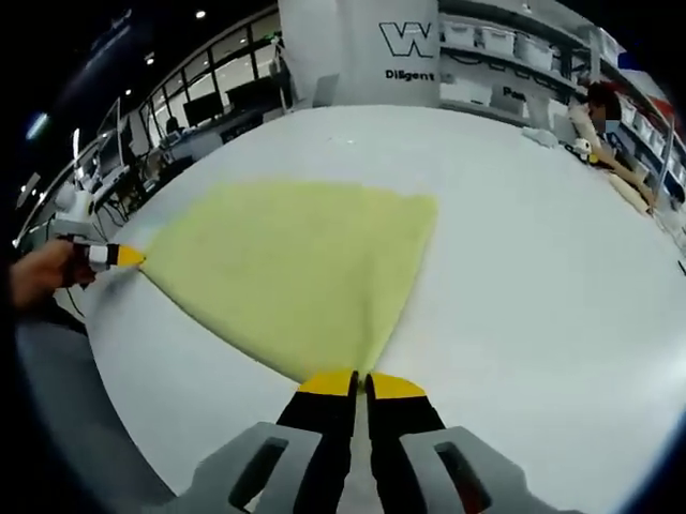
The depth of the garment near (288, 262) is 0.19 metres.
The distance from the camera to pixel (336, 191) comes out to 0.27 metres.
Between pixel (474, 394) and pixel (341, 284), the one that comes first in depth is pixel (474, 394).
From the viewpoint of this photo, the table near (536, 278) is 0.16 metres away.
Pixel (276, 416) has a depth from the camera of 0.11 metres.
The range offset of pixel (301, 153) beyond pixel (328, 248) is 0.21 metres.
The distance from pixel (328, 248) to the table near (536, 278) is 0.19 metres.
